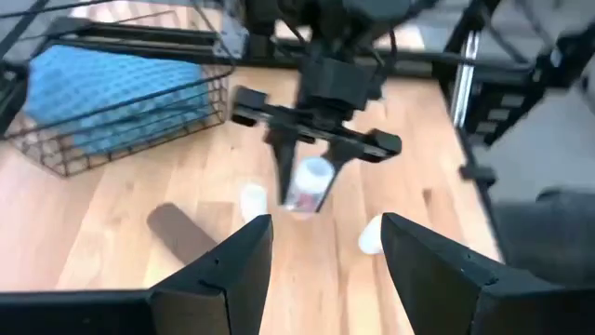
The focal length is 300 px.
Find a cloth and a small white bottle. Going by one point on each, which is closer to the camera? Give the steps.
Cloth: at (84, 80), depth ≈ 38.3 cm
Small white bottle: at (314, 171), depth ≈ 25.8 cm
Comparison: 25.8 < 38.3
Closer: small white bottle
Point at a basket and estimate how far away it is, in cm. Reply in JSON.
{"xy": [114, 75], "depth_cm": 40.4}
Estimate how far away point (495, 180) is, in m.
0.492
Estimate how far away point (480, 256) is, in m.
0.071
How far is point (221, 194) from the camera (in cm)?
42.1
